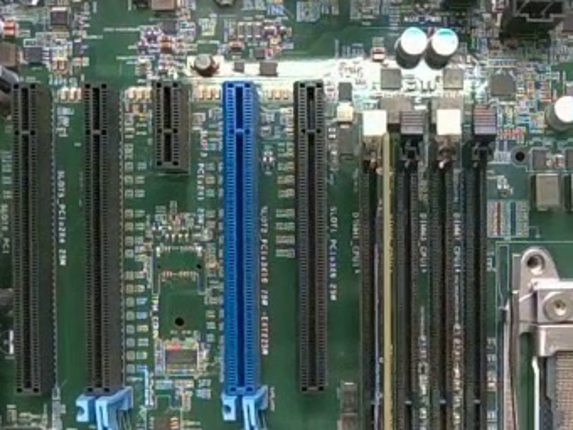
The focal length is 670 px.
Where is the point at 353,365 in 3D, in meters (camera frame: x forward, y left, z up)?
(0.197, -0.020, -0.045)

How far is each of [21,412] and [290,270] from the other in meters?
0.092

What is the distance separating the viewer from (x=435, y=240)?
0.638 ft

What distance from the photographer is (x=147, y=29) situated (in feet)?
0.678

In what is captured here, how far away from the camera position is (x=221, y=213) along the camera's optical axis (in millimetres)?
202

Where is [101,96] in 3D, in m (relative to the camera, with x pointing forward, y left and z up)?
(0.198, 0.052, 0.033)

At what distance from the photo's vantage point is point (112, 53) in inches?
8.16

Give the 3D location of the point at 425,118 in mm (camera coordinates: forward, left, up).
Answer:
(181, -38, 26)

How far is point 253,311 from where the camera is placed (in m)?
0.193

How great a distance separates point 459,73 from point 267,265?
8.2cm

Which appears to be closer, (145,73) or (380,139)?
(380,139)

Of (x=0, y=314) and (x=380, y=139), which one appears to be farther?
(x=0, y=314)

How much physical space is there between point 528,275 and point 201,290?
9.8cm

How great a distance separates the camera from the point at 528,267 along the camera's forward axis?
19.3 centimetres

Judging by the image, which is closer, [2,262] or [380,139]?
[380,139]

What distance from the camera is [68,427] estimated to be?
0.203 meters

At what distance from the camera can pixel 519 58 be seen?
19.7cm

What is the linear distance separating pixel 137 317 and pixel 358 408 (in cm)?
7.2

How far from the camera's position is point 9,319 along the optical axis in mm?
206

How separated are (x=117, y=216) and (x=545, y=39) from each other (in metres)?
0.139

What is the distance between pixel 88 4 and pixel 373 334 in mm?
131
